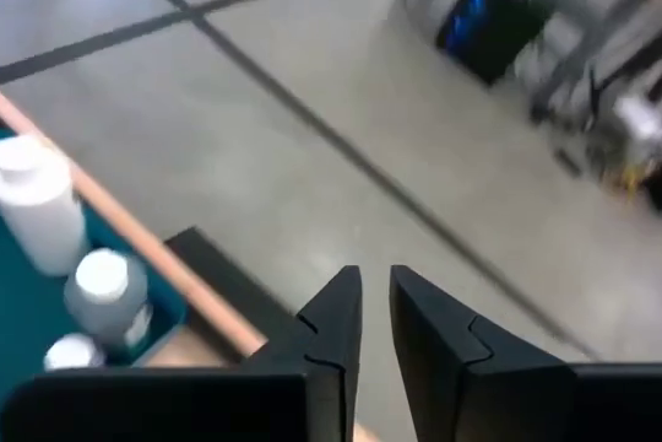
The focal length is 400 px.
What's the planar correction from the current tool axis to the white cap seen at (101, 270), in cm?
Left by 16.4 centimetres, down by 6.3 centimetres

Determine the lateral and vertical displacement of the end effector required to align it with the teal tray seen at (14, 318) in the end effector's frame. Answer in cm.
Left by 30.9 centimetres, down by 15.4 centimetres

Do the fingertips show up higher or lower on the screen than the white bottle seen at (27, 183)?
Lower

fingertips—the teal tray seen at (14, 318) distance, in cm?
About 40.1 centimetres

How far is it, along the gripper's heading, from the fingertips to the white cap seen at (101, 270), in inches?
About 4.9 inches

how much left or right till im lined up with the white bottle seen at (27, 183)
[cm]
Left by 23.2 centimetres

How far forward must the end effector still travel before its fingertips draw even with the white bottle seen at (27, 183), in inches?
About 6.6 inches

